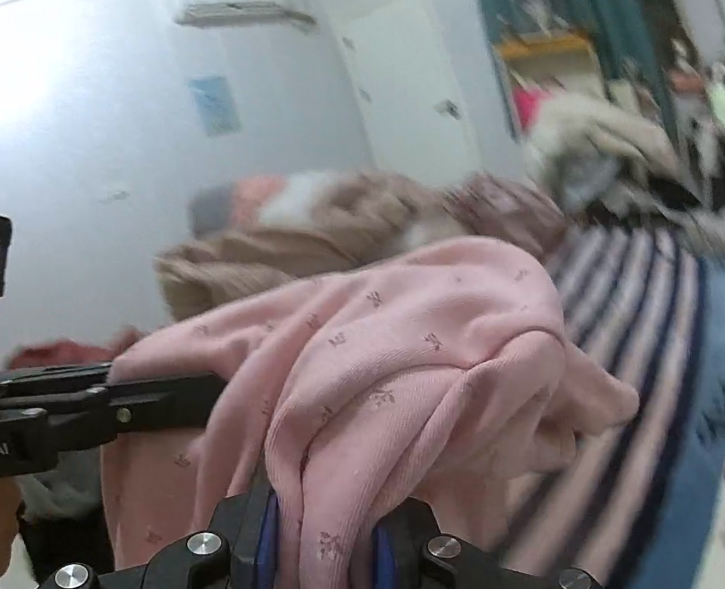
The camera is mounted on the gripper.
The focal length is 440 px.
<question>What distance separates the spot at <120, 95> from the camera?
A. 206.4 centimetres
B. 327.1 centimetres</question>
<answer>A</answer>
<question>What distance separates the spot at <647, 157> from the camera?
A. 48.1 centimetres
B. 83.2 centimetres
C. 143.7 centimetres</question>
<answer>C</answer>
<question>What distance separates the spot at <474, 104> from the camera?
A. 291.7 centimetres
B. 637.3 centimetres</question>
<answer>A</answer>
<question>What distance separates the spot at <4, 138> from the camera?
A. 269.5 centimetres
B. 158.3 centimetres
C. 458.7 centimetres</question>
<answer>B</answer>
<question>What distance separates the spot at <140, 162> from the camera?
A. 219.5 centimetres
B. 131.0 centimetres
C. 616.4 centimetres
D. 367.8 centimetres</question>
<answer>A</answer>
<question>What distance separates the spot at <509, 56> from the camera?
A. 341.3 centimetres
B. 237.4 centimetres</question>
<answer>B</answer>
